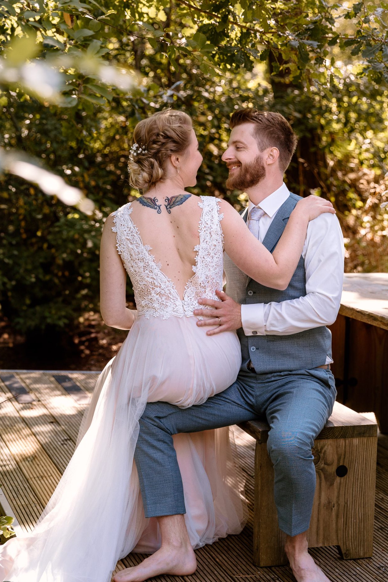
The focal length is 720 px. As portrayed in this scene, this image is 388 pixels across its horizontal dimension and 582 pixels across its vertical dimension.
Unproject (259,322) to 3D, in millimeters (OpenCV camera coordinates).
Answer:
(250, 118, 2724)

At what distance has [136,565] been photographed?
2660 millimetres

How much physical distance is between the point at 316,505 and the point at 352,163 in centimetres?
495

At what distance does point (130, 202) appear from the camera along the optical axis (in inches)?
106

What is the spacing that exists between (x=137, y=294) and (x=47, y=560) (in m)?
0.99

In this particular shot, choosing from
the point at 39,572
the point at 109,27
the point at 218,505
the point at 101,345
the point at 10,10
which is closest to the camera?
the point at 10,10

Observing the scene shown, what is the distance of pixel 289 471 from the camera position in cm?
243

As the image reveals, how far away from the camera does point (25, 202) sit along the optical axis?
601 centimetres

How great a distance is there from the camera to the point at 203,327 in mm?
2689

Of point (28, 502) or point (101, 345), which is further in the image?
point (101, 345)

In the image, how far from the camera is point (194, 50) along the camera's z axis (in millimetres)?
3152

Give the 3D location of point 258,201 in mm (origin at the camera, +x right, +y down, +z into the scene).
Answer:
(264, -366, 2941)

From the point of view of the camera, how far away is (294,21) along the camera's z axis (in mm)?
3597

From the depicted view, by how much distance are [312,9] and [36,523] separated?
2.78 metres

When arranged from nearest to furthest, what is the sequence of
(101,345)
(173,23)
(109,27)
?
(109,27), (173,23), (101,345)

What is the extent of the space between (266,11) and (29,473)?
98.2 inches

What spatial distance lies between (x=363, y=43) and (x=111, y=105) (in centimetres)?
285

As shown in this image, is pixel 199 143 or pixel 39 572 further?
pixel 199 143

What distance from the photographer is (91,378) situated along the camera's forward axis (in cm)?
515

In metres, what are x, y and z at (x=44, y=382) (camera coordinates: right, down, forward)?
(-1.04, 0.64, 5.02)

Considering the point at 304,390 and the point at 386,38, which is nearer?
the point at 304,390

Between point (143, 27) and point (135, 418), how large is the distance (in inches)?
63.2

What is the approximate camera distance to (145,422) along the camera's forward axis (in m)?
2.62
